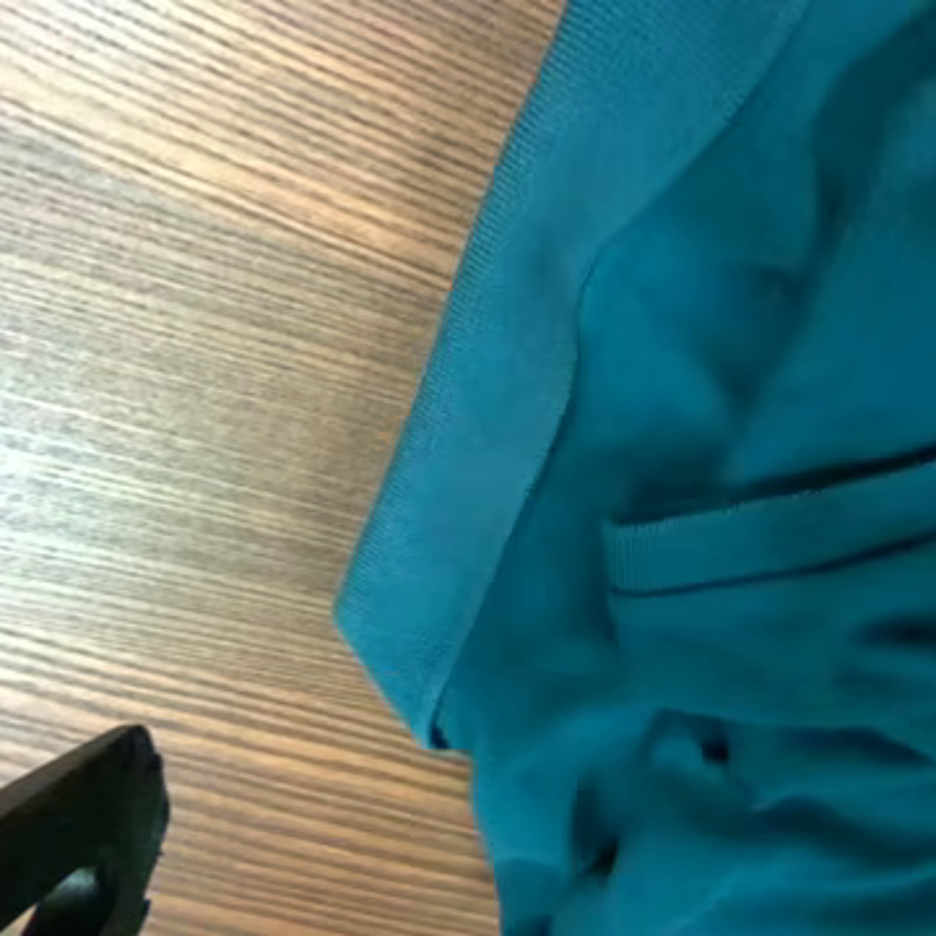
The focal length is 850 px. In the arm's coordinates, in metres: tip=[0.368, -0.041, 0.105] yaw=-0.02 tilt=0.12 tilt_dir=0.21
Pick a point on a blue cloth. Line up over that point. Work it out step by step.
Blue cloth: at (903, 458)
Where the gripper would land: (522, 423)
Error right in the image ≈ 0.091 m
Error up in the image ≈ -0.010 m
Image right, in the arm's axes = (cos(yaw), sin(yaw)) = (cos(-0.02), sin(-0.02)) = (1.000, -0.020)
Image up, in the arm's axes = (-sin(yaw), cos(yaw)) = (0.020, 1.000)
Move = error right * image right + error up * image up = 0.091 * (1.000, -0.020) + (-0.010) * (0.020, 1.000) = (0.091, -0.012) m
Target = tip + move = (0.368, -0.041) + (0.091, -0.012) = (0.459, -0.053) m
Distance to move = sqrt(0.091^2 + (-0.012)^2) = 0.092 m
Lined up before moving (within 0.02 m)? 0.092 >= 0.02, so no
